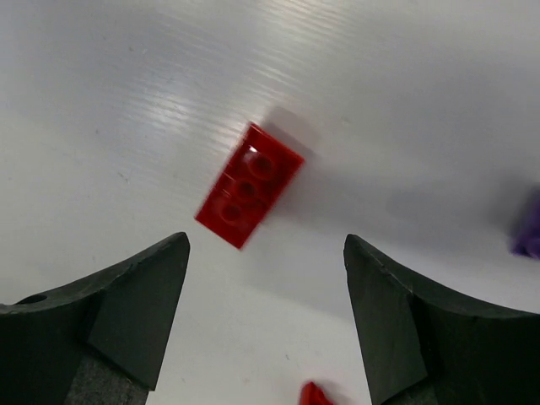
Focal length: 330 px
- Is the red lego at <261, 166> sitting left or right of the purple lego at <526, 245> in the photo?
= left
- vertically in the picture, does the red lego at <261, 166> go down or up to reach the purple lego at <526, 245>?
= down
